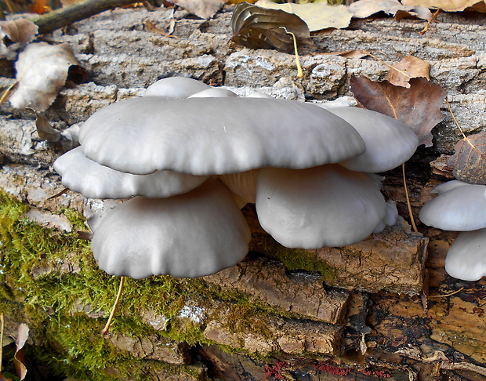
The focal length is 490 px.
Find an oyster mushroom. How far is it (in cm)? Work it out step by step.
Position in the image: (172, 234)
Edges: (91, 247), (246, 223)
Span in pixels = √((246 - 91)² + (247 - 223)²) = 157 px
True span ≈ 7.8 cm
Depth = focal length · true span / span in pixels = 490 · 7.8 / 157 = 24.3 cm
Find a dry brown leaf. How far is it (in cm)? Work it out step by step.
Position in the image: (404, 103)
Edges: (350, 84), (443, 117)
Span in pixels = √((443 - 350)² + (117 - 84)²) = 99 px
True span ≈ 5.7 cm
Depth = focal length · true span / span in pixels = 490 · 5.7 / 99 = 28.2 cm
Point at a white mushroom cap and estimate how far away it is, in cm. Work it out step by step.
Position in the image: (215, 136)
Edges: (79, 136), (361, 139)
Span in pixels = √((361 - 79)² + (139 - 136)²) = 282 px
True span ≈ 11.5 cm
Depth = focal length · true span / span in pixels = 490 · 11.5 / 282 = 20.0 cm
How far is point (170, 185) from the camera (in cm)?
22.8
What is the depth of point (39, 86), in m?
0.353
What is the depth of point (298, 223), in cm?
23.1
